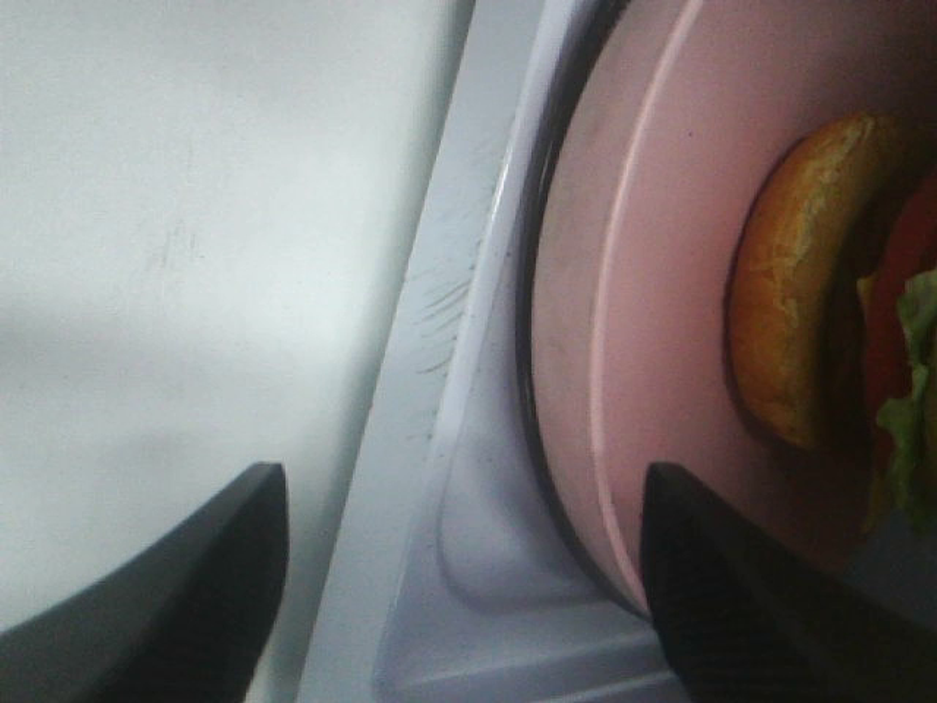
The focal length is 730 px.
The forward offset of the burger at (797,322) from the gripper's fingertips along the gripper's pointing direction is 8.5 cm.
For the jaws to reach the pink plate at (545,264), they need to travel 1.6 cm to the right, 3.0 cm up and 4.3 cm forward.
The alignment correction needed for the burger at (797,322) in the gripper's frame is 9.1 cm to the right and 0.0 cm up.
